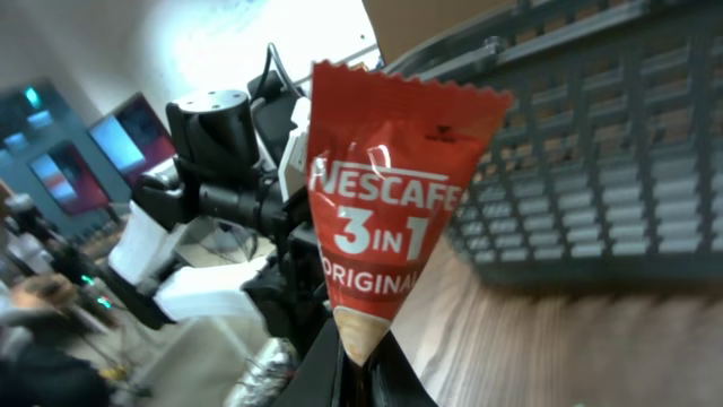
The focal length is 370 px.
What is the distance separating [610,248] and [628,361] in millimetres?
103

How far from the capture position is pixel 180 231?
41.9 cm

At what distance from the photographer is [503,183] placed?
35.6cm

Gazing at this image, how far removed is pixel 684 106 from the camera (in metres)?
0.261

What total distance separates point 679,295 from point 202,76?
337.6cm

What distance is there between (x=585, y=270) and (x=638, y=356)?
95 mm

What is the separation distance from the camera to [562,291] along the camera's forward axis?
407 millimetres

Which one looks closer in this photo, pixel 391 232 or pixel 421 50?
pixel 391 232

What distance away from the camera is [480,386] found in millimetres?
354

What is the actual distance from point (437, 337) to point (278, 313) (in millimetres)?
189

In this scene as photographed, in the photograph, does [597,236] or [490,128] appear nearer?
[490,128]

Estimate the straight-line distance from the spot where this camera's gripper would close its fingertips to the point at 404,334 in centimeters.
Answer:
38.7

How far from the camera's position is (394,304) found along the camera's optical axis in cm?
6.5

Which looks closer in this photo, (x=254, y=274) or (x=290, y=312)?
(x=290, y=312)

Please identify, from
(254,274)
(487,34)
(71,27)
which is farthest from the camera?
(71,27)

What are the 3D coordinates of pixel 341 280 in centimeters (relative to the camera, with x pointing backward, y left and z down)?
(-6.5, 0.3, 1.4)

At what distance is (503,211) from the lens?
0.377 metres

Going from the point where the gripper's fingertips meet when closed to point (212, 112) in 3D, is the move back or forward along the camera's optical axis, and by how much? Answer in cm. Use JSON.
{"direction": "forward", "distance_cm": 20.0}

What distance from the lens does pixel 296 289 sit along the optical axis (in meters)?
0.283

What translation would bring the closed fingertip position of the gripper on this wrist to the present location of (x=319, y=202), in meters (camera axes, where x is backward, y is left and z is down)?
(0.030, 0.007, -0.035)

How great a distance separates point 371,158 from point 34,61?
15.674 ft

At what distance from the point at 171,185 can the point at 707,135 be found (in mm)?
443

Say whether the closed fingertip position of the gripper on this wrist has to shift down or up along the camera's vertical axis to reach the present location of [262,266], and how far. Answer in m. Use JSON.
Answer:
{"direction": "down", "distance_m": 0.037}

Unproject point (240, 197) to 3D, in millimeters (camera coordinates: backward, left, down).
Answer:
(-328, 106, -4)

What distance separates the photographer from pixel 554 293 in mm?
408

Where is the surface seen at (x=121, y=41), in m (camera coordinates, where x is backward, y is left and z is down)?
(-3.170, 2.068, -1.404)

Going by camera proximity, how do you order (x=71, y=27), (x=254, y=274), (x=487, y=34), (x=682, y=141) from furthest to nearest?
(x=71, y=27)
(x=487, y=34)
(x=254, y=274)
(x=682, y=141)
